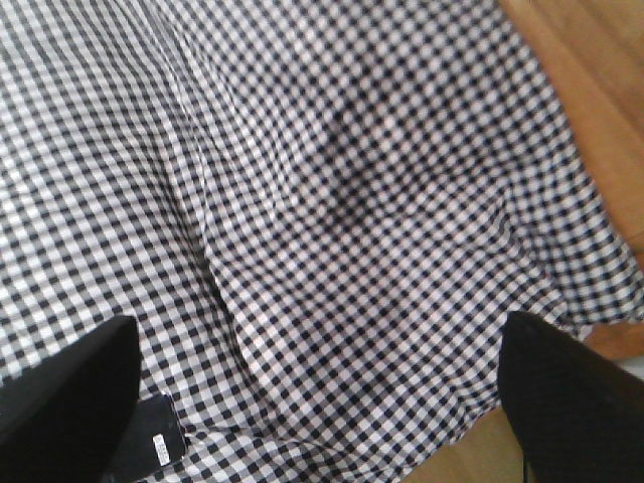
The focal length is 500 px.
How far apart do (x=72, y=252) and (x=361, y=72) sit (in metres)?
0.419

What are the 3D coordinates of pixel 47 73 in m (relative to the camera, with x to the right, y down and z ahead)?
(-0.373, -0.206, 0.676)

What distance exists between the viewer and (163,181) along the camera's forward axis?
679mm

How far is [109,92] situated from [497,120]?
1.721 feet

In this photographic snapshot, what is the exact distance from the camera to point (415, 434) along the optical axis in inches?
23.50

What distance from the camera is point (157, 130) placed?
71.5 centimetres

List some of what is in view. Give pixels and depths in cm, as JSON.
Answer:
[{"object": "phone", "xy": [154, 438], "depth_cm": 54.8}, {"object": "bed", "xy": [382, 201], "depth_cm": 69.9}]

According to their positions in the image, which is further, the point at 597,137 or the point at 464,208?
the point at 464,208

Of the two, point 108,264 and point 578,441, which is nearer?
point 578,441

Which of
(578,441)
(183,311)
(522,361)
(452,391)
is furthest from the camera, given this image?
(452,391)

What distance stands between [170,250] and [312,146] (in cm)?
23.3

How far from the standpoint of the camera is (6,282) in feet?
1.886

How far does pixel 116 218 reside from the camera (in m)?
0.616

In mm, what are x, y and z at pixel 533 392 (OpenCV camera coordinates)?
(45, 36, 108)

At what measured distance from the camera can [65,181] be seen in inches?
24.51

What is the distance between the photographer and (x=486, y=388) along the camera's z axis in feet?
2.129

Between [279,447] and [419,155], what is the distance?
1.323ft

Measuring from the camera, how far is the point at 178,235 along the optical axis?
2.135 feet
